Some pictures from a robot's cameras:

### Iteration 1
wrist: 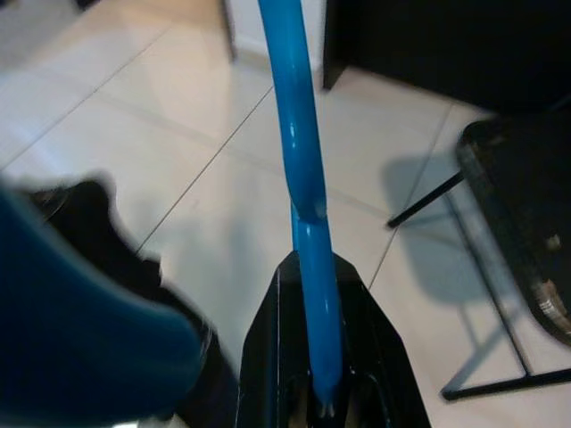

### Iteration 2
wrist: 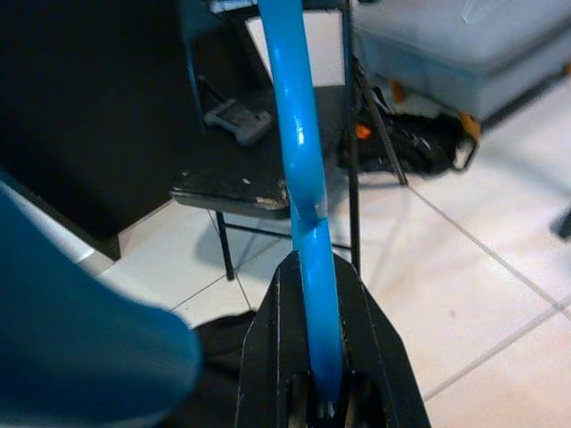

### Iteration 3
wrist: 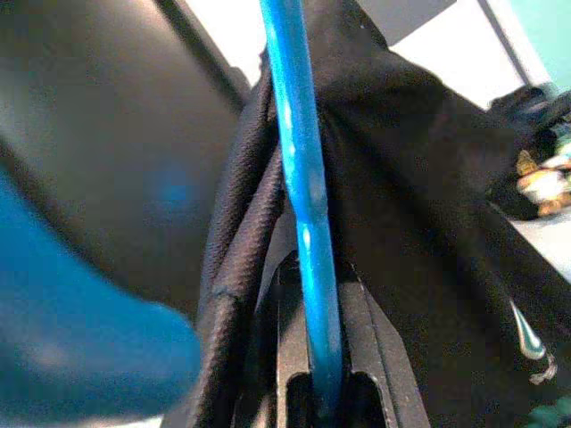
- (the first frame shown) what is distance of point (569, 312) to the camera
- I'd estimate 0.41 m.
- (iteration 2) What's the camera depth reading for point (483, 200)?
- 0.90 m, roughly.
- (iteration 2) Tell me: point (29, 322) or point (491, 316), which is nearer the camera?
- Point (29, 322) is nearer the lens.
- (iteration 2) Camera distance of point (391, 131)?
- About 1.02 m from the camera.
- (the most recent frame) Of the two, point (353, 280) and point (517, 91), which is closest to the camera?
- Point (353, 280) sits closer.
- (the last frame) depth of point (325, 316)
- I'd say 0.06 m.
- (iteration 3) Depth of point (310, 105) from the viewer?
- I'd say 0.06 m.
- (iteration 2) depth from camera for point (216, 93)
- 0.91 m, roughly.
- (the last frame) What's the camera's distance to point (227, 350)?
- 0.07 m.
